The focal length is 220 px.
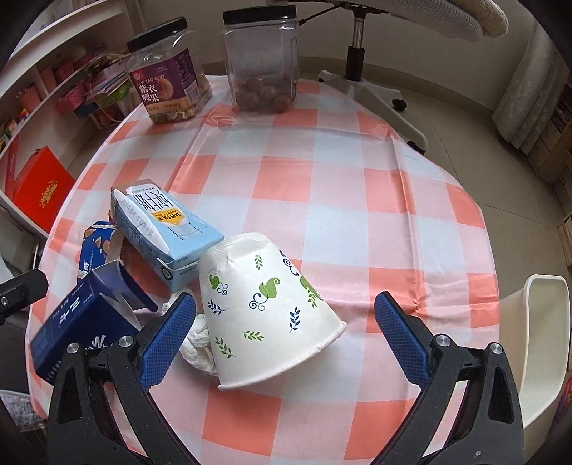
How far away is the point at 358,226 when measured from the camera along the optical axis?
192 mm

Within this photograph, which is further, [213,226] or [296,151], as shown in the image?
[296,151]

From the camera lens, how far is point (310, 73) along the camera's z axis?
91.5 cm

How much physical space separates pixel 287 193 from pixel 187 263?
4.66 inches

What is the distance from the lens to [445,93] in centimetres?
79.9

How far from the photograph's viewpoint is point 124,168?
0.253 m

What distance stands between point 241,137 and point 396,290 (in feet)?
0.789

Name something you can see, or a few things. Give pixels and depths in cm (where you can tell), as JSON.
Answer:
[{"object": "white bin", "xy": [536, 343]}, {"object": "paper cup", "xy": [268, 308], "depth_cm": 10.9}]

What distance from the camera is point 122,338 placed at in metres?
0.063

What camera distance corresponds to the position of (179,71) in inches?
8.45

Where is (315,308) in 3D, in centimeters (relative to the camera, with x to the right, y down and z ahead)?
(1.6, 4.2, 12.0)

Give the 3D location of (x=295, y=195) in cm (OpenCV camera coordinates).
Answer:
(0.9, -3.7, 21.1)

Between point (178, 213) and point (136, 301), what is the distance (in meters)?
0.082

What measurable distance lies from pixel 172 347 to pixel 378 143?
0.280m

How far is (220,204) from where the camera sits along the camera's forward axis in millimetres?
210

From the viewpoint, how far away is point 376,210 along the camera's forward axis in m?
0.199

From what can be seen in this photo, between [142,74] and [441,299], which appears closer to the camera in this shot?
[441,299]

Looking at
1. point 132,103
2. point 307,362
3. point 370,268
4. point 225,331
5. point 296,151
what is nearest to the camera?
point 225,331
